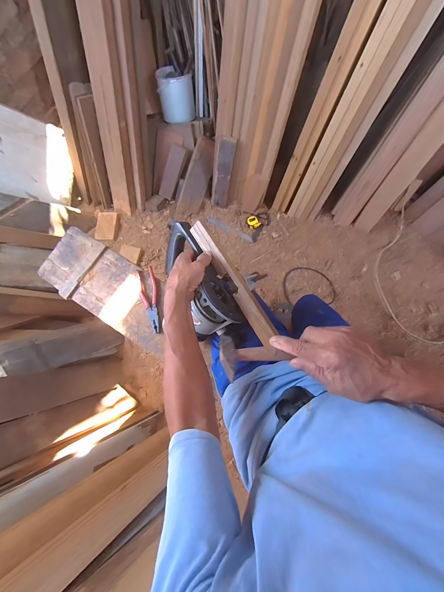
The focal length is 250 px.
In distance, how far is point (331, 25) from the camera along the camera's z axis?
1056 millimetres

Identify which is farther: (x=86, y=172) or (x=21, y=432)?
(x=86, y=172)

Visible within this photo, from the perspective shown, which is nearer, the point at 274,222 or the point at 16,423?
the point at 16,423

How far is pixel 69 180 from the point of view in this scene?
1339 mm

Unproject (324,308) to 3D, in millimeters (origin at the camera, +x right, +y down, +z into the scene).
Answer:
(307, 37, 735)

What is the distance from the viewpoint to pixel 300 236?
1366 mm

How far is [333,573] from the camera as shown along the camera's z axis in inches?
6.86

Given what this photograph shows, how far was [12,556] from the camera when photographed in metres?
0.485

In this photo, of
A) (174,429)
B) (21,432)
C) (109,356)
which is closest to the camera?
(174,429)

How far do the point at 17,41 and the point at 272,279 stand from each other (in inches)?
58.56

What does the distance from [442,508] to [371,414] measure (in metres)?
0.121

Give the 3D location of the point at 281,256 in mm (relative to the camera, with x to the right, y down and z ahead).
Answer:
(329, -217, 1352)

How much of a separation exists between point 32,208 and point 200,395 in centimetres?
122.0

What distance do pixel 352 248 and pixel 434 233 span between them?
1.444 ft

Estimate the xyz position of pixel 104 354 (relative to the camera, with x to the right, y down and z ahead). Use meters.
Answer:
(-0.524, 0.262, 1.092)

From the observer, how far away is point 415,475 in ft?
0.731

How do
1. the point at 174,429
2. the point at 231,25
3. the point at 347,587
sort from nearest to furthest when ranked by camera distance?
the point at 347,587, the point at 174,429, the point at 231,25

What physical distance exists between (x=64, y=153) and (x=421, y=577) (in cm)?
171.4

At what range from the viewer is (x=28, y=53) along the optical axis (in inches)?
41.17

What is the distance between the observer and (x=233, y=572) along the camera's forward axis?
200 millimetres

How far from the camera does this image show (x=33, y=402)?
2.371 ft

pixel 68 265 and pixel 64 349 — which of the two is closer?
pixel 68 265

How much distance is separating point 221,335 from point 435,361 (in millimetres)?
1232
